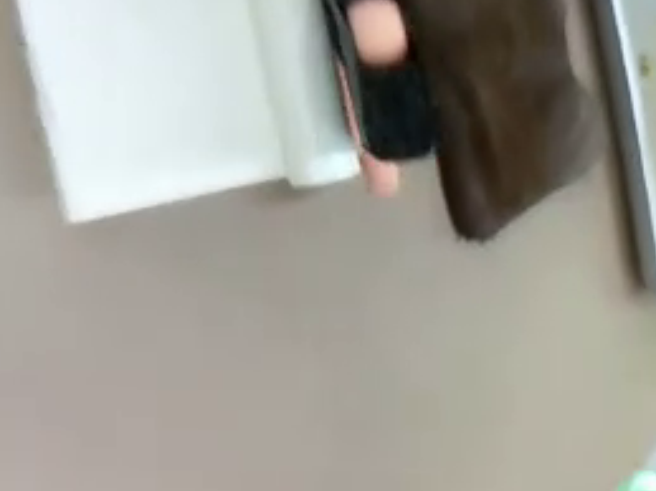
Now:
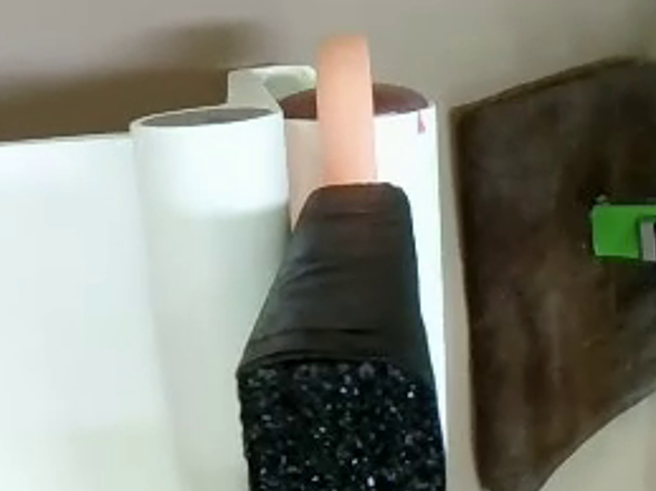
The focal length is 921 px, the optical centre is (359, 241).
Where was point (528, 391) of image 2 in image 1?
[477, 155]
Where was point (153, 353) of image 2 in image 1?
[249, 11]
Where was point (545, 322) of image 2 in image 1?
[481, 108]
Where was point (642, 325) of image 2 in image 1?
[558, 121]
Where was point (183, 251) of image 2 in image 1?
out of view
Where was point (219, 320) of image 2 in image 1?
out of view
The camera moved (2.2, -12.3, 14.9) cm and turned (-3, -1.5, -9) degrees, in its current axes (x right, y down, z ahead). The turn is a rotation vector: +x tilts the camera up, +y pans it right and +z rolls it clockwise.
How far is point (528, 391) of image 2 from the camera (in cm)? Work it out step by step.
Match in image 1: (477, 155)
Lens distortion: small
Without the rotation = (477, 155) rotated by (3, 1.5, 9) degrees = (518, 128)
Parallax in y = 128 - 391 = -263 px
Pixels from centre = 128 - 241 = -113 px
Depth = (focal length · move down - pixels from centre · move ahead) / parallax = (921 · (-12.3) - (-113) · 14.9) / (-263) = (-11328.3 - (-1683.7)) / (-263) = -9644.6 / (-263) = 36.7 cm
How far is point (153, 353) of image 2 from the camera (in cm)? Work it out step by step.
Match in image 1: (249, 11)
Lens distortion: small
Without the rotation = (249, 11) rotated by (3, 1.5, 9) degrees = (313, -53)
Parallax in y = -53 - 353 = -406 px
Pixels from centre = -53 - 241 = -294 px
Depth = (focal length · move down - pixels from centre · move ahead) / parallax = (921 · (-12.3) - (-294) · 14.9) / (-406) = (-11328.3 - (-4380.6)) / (-406) = -6947.7 / (-406) = 17.1 cm
